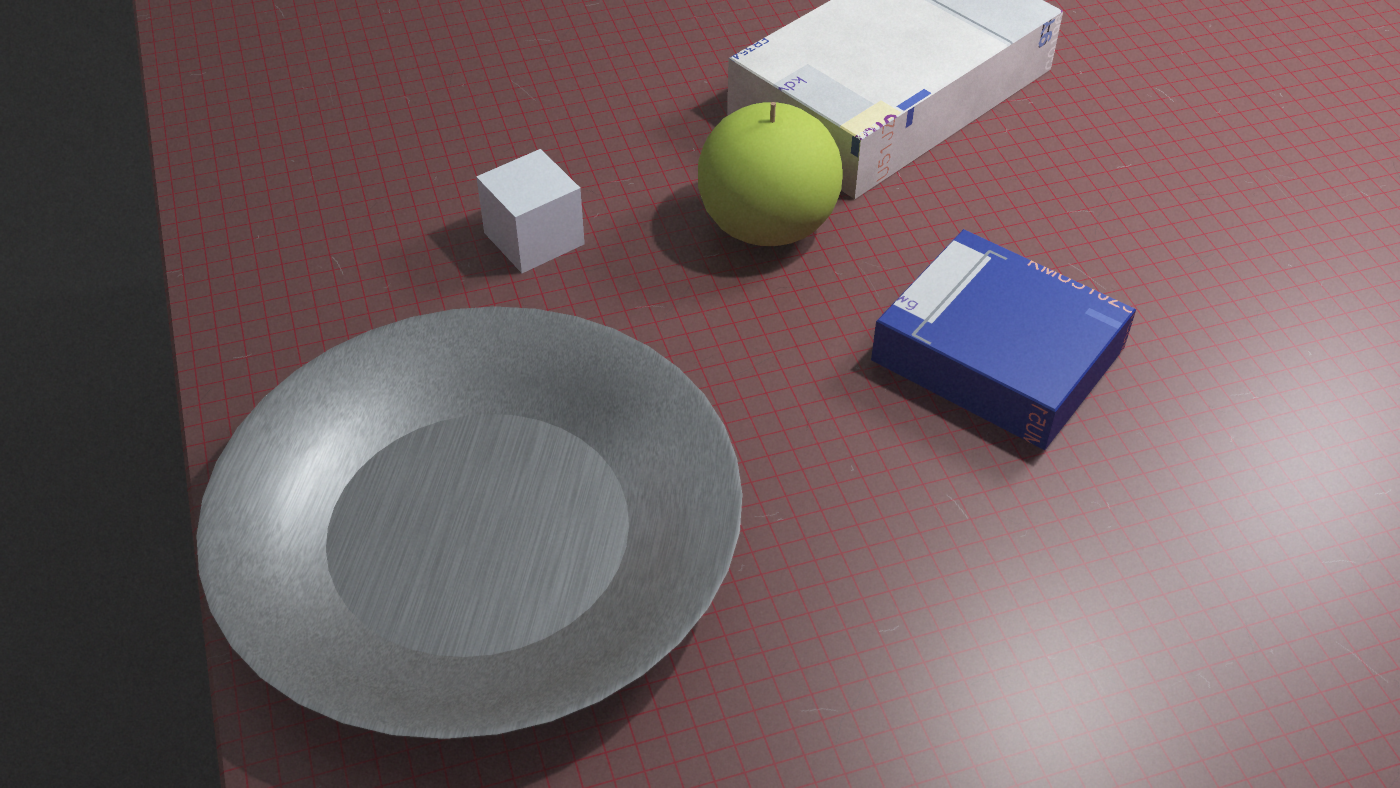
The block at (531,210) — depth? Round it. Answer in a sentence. It's about 70 centimeters away.
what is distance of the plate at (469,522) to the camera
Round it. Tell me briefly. About 62 centimeters.
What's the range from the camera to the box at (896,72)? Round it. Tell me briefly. Looks like 77 centimeters.
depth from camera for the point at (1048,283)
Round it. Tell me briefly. 68 centimeters, roughly.
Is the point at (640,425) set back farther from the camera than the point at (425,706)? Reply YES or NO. YES
